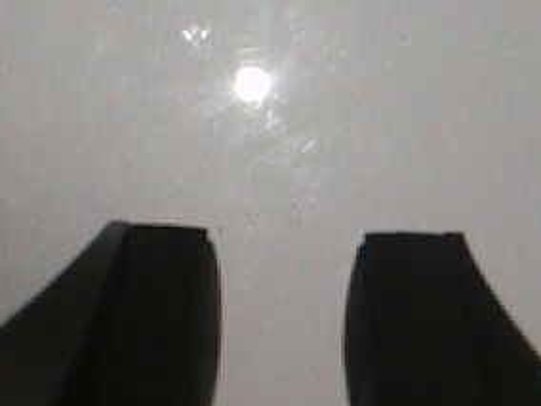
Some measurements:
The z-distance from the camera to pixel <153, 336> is 0.097 metres.
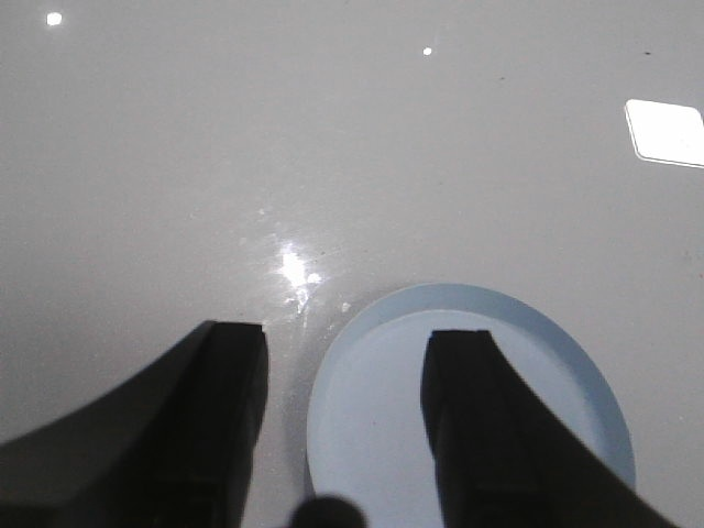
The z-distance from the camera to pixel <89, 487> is 0.061 metres.
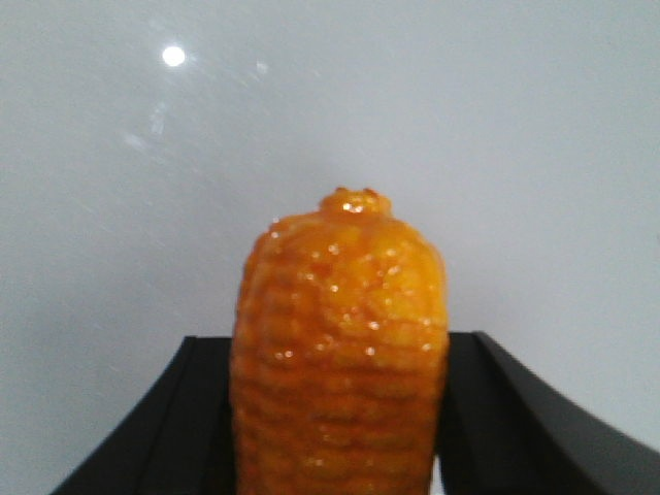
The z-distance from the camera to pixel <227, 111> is 0.169 metres.
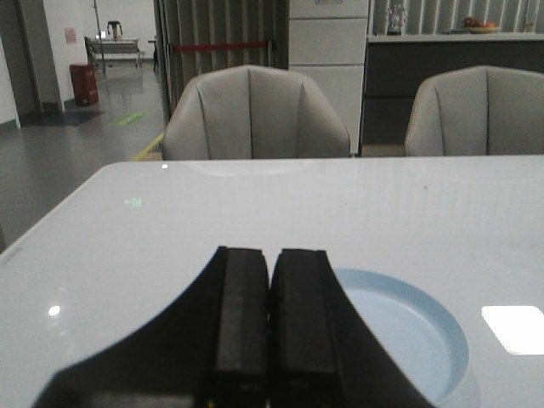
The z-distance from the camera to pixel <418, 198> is 0.690 metres.
